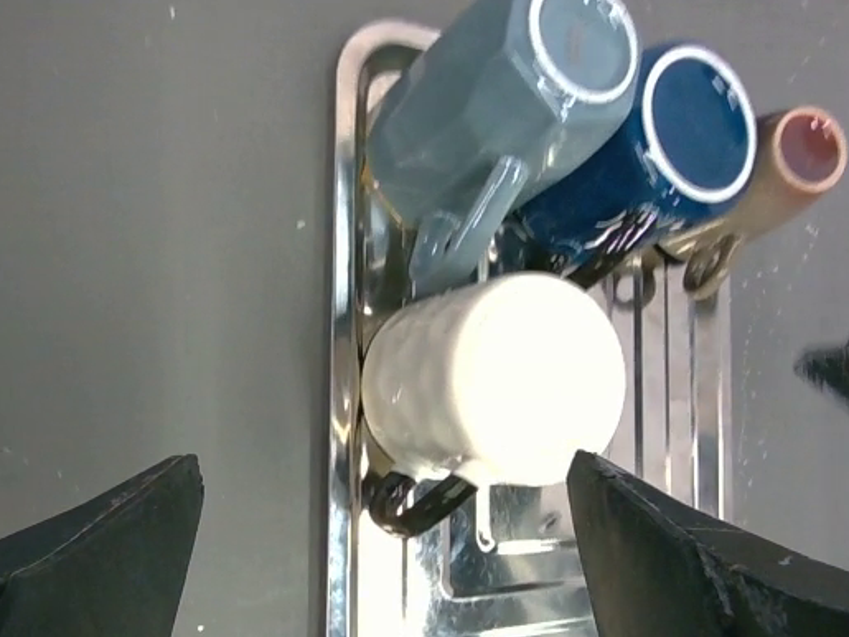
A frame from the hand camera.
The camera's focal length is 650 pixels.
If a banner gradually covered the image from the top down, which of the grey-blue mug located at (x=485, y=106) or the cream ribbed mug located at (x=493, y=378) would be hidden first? the grey-blue mug
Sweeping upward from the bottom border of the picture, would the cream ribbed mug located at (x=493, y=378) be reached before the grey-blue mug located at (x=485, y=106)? yes
